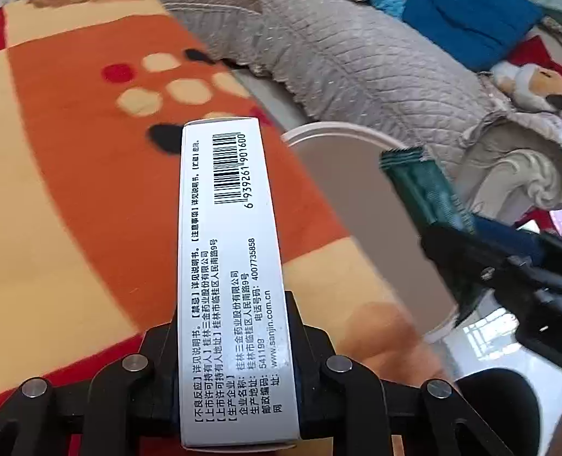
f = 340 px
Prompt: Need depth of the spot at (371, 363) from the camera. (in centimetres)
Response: Depth: 15.9 cm.

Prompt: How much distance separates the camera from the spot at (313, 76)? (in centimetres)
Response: Maybe 90.5 cm.

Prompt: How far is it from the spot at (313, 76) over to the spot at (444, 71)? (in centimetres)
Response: About 38.1 cm.

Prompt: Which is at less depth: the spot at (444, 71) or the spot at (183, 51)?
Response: The spot at (183, 51), I think.

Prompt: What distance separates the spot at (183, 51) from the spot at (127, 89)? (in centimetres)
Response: I get 8.0 cm.

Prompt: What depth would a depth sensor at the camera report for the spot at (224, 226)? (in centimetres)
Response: 9.1 cm, roughly.

